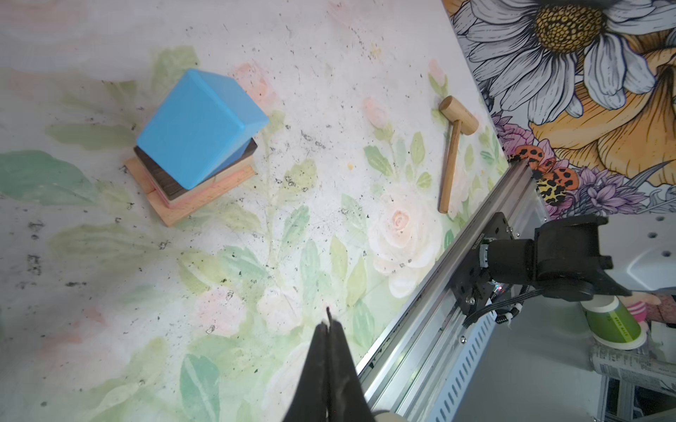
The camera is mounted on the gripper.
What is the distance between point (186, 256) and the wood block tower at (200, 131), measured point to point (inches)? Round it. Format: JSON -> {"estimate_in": 5}
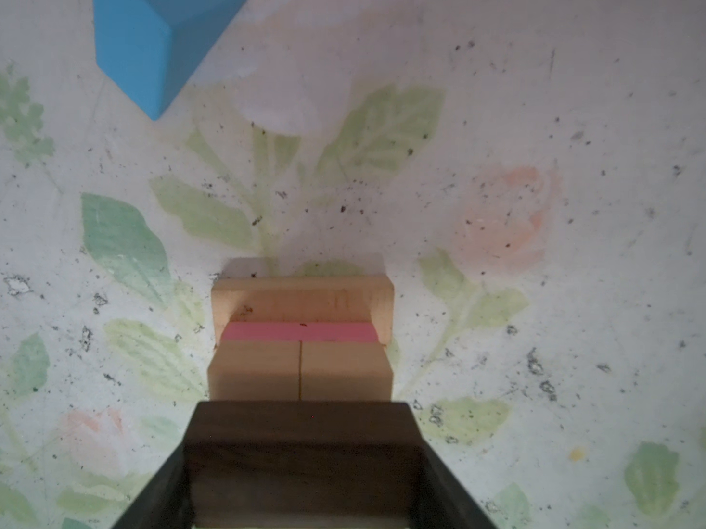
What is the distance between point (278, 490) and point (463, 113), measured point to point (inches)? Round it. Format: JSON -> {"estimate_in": 5}
